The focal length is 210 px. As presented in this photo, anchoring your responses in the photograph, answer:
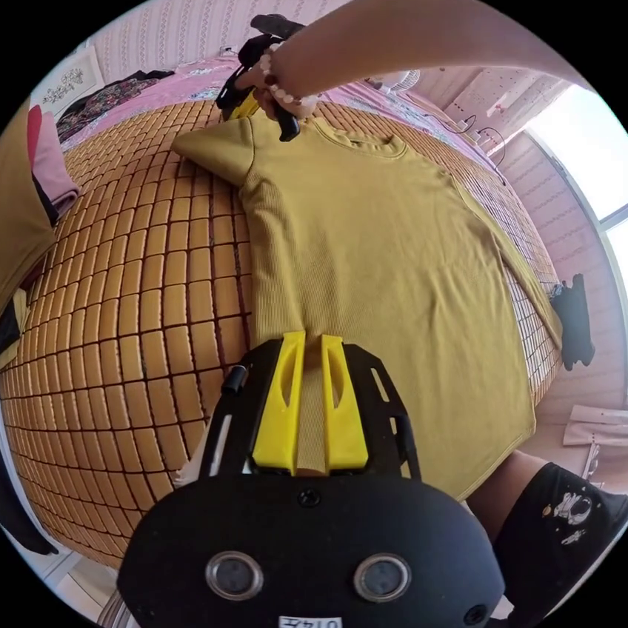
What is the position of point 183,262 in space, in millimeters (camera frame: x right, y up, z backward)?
(-120, 50, -169)

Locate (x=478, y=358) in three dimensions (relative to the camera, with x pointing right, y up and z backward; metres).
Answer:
(0.206, -0.051, -0.209)

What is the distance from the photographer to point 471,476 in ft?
0.54

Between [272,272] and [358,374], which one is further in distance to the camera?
[272,272]

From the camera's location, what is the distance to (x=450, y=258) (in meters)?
0.25

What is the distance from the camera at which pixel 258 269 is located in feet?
0.55

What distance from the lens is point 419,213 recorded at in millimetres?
265

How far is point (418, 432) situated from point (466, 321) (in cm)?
14.9

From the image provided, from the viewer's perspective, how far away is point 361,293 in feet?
0.63

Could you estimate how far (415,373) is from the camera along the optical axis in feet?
0.60

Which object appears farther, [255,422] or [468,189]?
[468,189]

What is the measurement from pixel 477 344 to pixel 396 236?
0.17m

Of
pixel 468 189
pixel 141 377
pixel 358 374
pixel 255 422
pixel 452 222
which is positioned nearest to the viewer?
pixel 255 422

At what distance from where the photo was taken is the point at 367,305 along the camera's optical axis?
0.623ft

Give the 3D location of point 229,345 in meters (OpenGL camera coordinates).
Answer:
(-0.068, -0.024, -0.158)

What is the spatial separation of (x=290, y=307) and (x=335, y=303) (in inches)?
1.59

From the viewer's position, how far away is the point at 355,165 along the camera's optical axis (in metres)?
0.26

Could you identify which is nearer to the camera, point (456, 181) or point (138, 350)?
point (138, 350)

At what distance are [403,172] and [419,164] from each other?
8.5 centimetres

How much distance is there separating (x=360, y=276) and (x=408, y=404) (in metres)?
0.13

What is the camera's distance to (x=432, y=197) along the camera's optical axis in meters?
0.29

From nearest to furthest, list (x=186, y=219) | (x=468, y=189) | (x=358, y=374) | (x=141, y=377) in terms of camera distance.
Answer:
1. (x=358, y=374)
2. (x=141, y=377)
3. (x=186, y=219)
4. (x=468, y=189)

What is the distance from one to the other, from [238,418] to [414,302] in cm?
19.8
